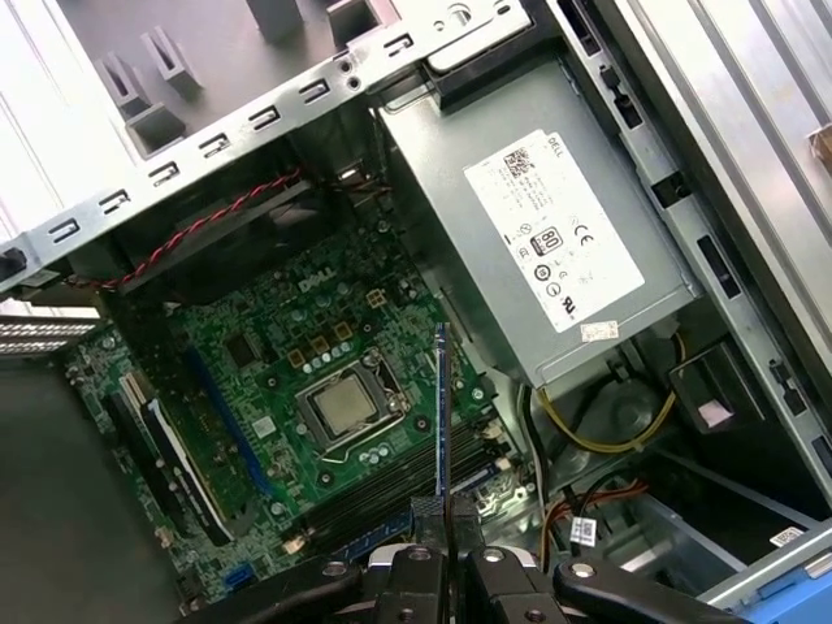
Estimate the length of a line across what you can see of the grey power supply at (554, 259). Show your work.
Actual size ≈ 11.6 cm
Edge pixels: (468, 105), (605, 350)
Size in pixels = √((605 - 468)² + (350 - 105)²) = 281 px
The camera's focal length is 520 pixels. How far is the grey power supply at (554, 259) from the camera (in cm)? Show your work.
Depth = focal length × actual size / size in pixels = 520 × 11.6 / 281 = 21.5 cm
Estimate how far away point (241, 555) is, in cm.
34.6
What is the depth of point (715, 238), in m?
0.203
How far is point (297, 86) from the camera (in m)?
0.199
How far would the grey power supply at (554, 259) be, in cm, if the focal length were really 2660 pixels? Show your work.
Depth = focal length × actual size / size in pixels = 2660 × 11.6 / 281 = 109.8 cm
